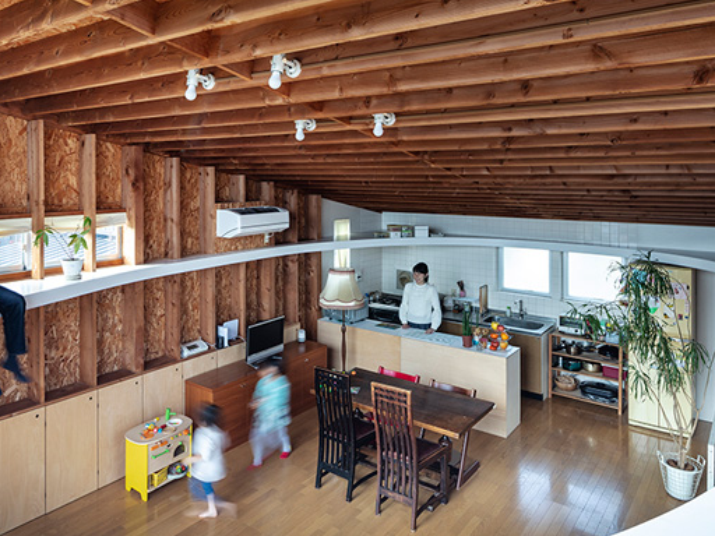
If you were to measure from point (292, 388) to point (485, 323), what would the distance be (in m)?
2.74

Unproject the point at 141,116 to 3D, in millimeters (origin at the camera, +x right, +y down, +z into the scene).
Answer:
(-1518, -1062, 3853)

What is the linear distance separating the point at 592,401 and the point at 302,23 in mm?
5811

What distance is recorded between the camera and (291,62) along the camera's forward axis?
111 inches

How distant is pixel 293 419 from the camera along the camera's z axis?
20.9 feet

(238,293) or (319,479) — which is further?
(238,293)

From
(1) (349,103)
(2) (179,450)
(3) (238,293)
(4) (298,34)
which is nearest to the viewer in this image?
(4) (298,34)

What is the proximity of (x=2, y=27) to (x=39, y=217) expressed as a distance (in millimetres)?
2206

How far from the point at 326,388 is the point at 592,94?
3165 mm

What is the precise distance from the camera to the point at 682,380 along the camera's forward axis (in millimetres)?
5117

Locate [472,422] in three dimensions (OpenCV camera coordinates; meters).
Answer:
(0.95, 1.29, 4.66)

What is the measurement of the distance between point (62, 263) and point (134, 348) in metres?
1.16

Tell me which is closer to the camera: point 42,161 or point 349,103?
point 349,103

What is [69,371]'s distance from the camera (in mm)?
4963

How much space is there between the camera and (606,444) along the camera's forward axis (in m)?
5.78

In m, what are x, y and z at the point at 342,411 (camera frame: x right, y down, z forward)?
(-0.13, 1.25, 4.82)

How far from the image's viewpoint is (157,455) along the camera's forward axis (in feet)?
16.2

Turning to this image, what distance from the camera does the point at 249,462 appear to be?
543 cm

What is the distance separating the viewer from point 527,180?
16.3 feet

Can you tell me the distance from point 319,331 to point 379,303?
3.94ft

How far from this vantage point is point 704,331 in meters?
6.11

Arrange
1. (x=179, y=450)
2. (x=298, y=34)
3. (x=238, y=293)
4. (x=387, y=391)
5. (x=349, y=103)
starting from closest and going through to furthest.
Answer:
(x=298, y=34)
(x=349, y=103)
(x=387, y=391)
(x=179, y=450)
(x=238, y=293)

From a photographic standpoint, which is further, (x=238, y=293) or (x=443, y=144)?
(x=238, y=293)
